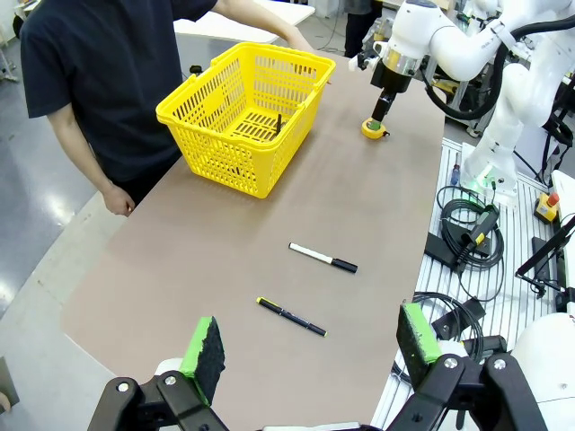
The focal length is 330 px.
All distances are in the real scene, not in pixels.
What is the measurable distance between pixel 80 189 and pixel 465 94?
9.795 feet

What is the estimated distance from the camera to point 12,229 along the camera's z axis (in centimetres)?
163.9

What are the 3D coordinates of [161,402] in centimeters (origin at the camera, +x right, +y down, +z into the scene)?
(-4.0, 5.9, 8.7)

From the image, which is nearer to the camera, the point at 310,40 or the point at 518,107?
the point at 518,107

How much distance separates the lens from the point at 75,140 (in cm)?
63.5

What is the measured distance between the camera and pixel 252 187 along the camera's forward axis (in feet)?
2.13

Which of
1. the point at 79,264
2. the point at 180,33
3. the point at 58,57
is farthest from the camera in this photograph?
the point at 79,264

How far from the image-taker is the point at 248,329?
52.7cm

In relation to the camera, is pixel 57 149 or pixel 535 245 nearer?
pixel 535 245

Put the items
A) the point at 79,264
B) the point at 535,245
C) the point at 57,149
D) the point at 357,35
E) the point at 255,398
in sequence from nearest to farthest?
the point at 255,398
the point at 535,245
the point at 79,264
the point at 57,149
the point at 357,35

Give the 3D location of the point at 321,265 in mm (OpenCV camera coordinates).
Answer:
(65, 88, 604)

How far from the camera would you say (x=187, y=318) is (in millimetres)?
532

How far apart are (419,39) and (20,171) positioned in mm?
2752

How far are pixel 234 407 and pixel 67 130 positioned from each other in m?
0.67

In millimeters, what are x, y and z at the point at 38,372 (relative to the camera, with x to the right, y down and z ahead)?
(-1254, 778, 1158)

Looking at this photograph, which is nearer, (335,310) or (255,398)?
(255,398)

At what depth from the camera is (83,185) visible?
187.1 centimetres

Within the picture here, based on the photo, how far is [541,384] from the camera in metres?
0.29

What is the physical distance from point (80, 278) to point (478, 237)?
1.79 meters

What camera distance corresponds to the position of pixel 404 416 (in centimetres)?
7.2

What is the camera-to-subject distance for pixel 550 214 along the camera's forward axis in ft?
2.72

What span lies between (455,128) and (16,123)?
404.2 cm

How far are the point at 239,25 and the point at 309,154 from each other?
3.002 ft
